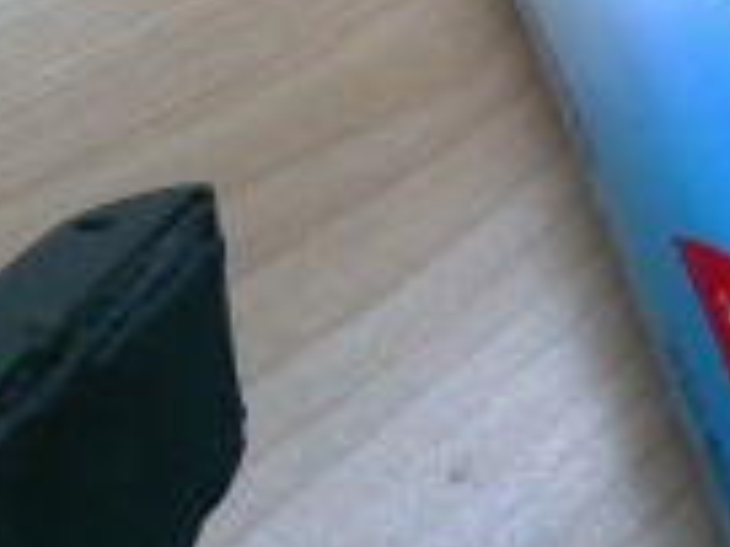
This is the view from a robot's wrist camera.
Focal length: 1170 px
the spot at pixel [356, 431] depth:
14.5 cm
the spot at pixel [539, 533] depth:
13.6 cm
the spot at pixel [174, 388] depth:
9.4 cm
the spot at pixel [727, 233] depth:
12.1 cm
the spot at pixel [662, 281] depth:
12.9 cm
